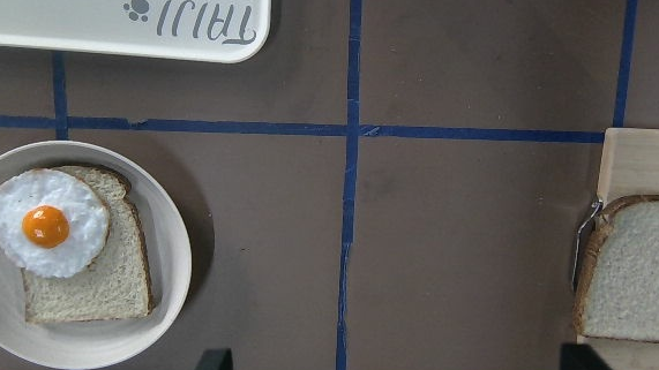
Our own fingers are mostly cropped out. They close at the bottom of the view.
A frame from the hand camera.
Estimate how much forward motion is left before the fingertips draw level with the bread @ (644, 255). Report lengths in centimetres. -> 30.5 cm.
Must the end effector translate rightward to align with the bread @ (644, 255)? -> Yes.
Is the plate @ (90, 345) less than 30 cm from where the fingers end? -> No.
how much left or right till im lined up with the fried egg @ (49, 220)
Report lengths in centimetres. -> 25.6 cm to the left.
